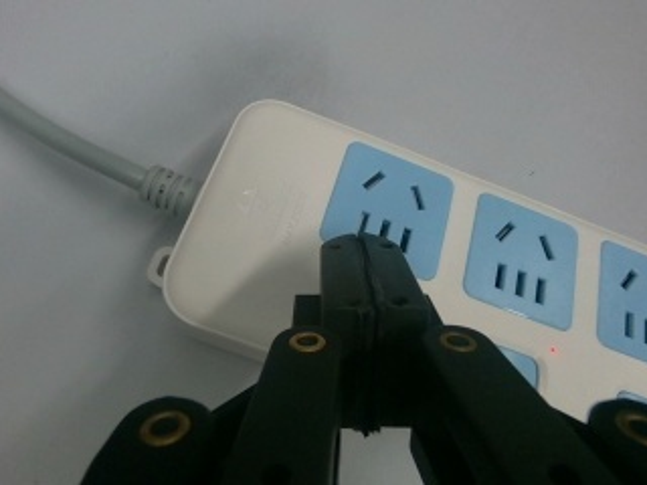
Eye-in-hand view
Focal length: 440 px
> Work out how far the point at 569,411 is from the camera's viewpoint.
4.6 inches
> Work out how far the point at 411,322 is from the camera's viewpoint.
3.0 inches
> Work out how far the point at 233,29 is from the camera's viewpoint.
6.9 inches
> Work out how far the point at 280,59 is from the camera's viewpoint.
6.9 inches
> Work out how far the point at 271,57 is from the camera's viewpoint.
6.9 inches
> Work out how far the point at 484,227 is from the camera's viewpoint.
5.2 inches
